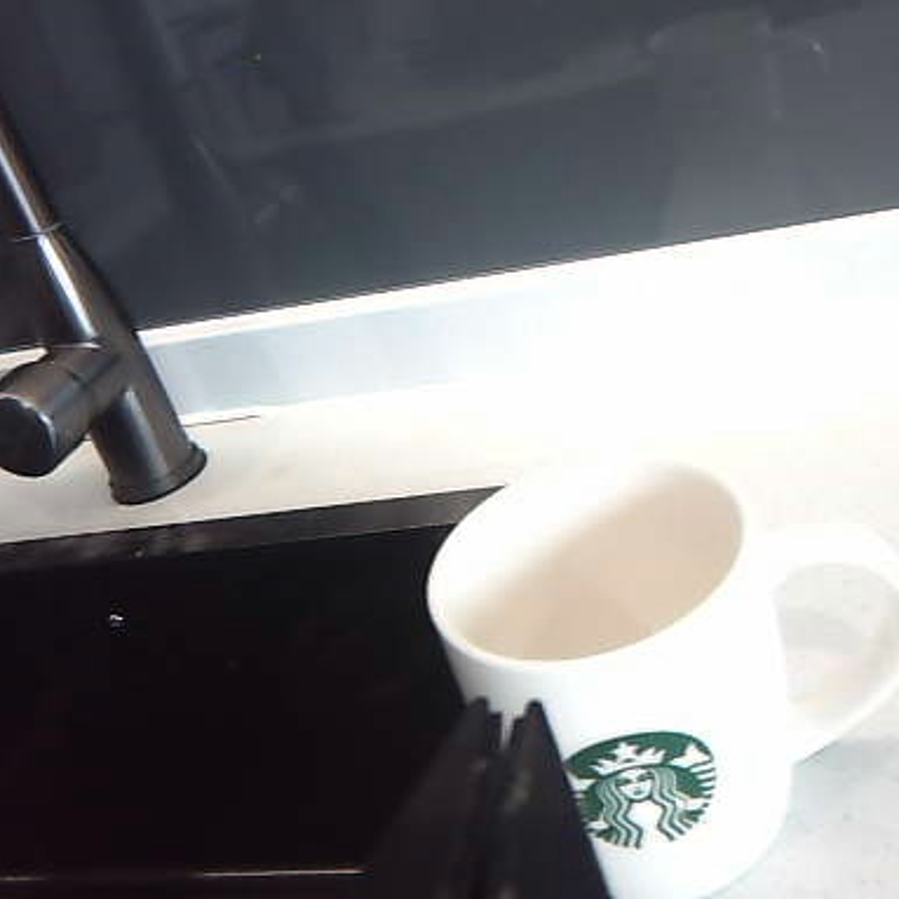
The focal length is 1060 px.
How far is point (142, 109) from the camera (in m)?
0.535
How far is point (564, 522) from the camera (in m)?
0.303
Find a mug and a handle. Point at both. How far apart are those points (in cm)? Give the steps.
Mug: at (606, 592), depth: about 30.7 cm
Handle: at (846, 700), depth: about 30.2 cm
Offset across the image: about 7.4 cm
Depth offset = 30.7 - 30.2 = 0.5 cm
Total distance = sqrt(offset across the image^2 + depth offset^2) = sqrt(7.4^2 + 0.5^2) = 7.4 cm
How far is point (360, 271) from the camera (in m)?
0.563
